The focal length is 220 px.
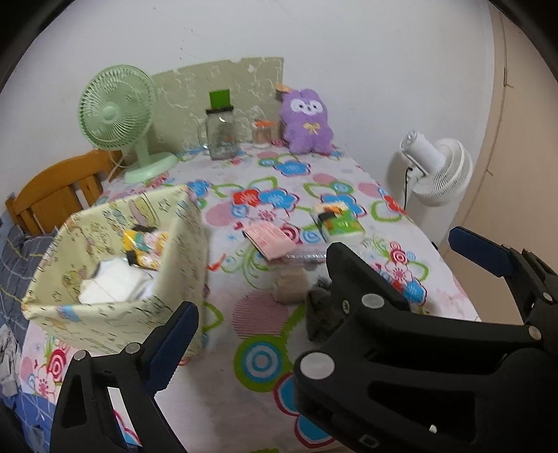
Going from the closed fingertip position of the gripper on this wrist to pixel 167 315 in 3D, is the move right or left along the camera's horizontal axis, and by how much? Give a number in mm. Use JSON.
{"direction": "left", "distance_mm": 72}

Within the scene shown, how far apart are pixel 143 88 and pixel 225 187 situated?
0.995 feet

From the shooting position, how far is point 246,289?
231 millimetres

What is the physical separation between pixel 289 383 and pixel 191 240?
16.0cm

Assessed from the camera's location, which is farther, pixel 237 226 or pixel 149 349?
pixel 237 226

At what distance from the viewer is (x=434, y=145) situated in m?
0.60

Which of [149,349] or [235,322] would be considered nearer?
[149,349]

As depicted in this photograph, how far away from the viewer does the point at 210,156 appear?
0.51 m

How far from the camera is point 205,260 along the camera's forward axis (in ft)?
0.81

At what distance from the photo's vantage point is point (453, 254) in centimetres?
101.2

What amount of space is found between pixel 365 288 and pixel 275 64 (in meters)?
0.67

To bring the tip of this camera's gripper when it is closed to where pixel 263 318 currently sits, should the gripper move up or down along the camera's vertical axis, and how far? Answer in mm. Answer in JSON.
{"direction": "down", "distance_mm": 41}

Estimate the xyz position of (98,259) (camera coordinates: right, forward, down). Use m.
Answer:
(-0.271, 0.232, 0.024)

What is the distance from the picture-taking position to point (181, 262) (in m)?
0.16

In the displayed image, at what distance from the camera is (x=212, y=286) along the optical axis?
23.4 centimetres

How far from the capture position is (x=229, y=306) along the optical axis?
215 millimetres

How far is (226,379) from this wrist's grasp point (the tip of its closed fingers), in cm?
10.3

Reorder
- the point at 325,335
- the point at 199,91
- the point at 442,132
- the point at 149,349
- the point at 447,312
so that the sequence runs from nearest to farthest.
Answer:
1. the point at 149,349
2. the point at 325,335
3. the point at 447,312
4. the point at 199,91
5. the point at 442,132

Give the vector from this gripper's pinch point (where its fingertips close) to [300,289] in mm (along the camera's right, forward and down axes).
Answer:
(20, 88, 12)

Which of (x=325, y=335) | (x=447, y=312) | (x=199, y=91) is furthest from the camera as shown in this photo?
(x=199, y=91)

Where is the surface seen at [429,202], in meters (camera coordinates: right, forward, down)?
(0.513, 0.605, -0.142)

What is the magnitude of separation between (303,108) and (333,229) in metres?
0.41

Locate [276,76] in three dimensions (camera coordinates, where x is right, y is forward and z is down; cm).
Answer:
(-1.4, 49.2, -49.1)

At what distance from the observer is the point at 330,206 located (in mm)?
310

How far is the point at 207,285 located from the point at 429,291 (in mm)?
274

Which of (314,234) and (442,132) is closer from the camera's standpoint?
(314,234)

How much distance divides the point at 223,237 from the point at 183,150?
479mm
